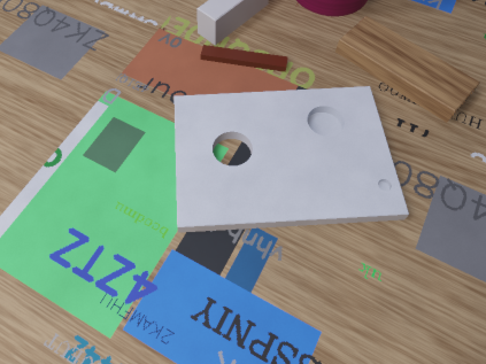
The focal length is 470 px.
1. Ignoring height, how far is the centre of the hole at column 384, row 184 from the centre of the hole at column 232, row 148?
10.6 centimetres.
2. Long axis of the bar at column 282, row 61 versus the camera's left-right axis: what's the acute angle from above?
9°.
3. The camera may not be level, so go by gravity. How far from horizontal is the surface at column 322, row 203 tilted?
0°.
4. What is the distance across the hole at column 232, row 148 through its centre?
2.9 centimetres.
